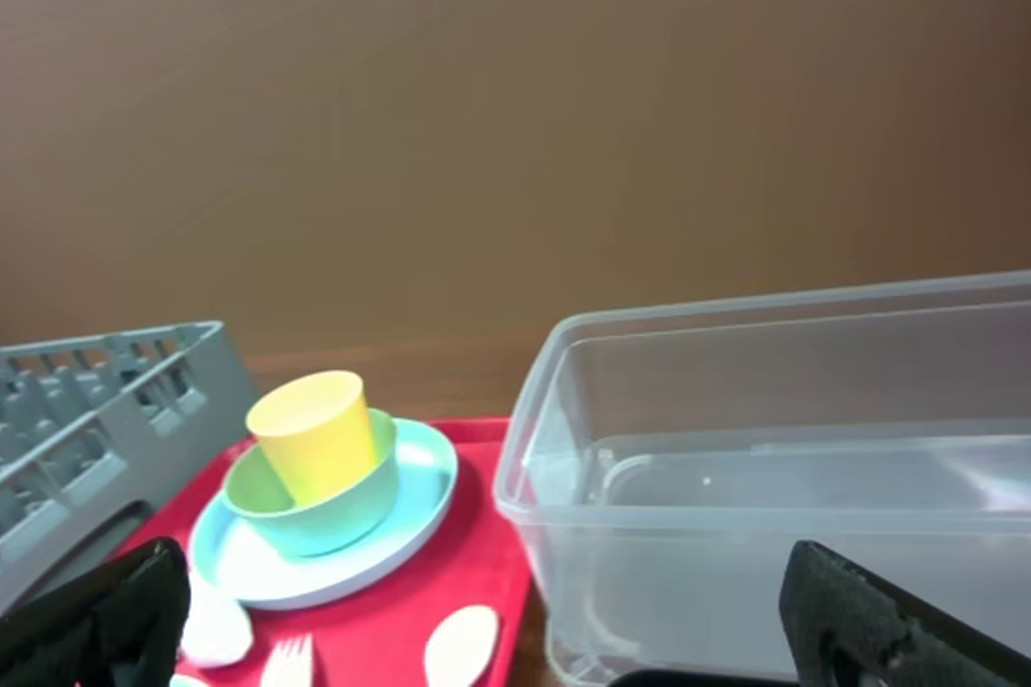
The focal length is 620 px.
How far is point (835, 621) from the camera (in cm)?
8.1
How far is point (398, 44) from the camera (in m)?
0.570
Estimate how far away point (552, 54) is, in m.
0.539
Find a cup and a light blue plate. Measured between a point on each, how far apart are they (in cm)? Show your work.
Cup: at (306, 420), depth ~ 37.9 cm
Light blue plate: at (275, 582), depth ~ 37.6 cm
Difference across the image ~ 10.1 cm
Depth difference = 37.9 - 37.6 = 0.3 cm
Straight-line distance = sqrt(difference across the image**2 + depth difference**2) = sqrt(10.1**2 + 0.3**2) = 10.1 cm
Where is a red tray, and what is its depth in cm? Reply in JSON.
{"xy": [466, 569], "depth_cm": 35.9}
